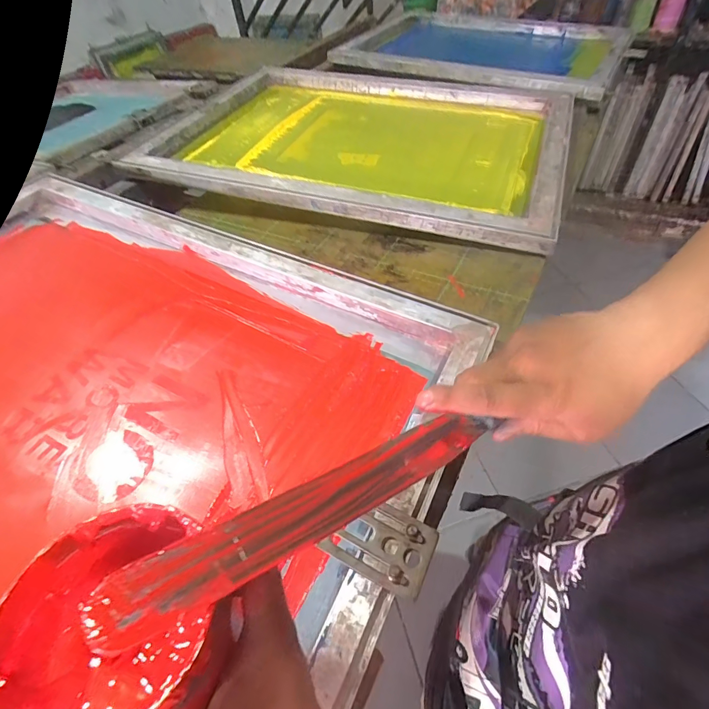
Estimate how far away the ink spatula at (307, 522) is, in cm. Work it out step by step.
Edges: (86, 641), (484, 418)
Physical span: about 22.1 cm
Span in the image = sqrt((484 - 86)^2 + (641 - 418)^2) = 456 px
Focal length: about 400 px
Depth = focal length * physical span / span in the image = 400 * 22.1 / 456 = 19.4 cm
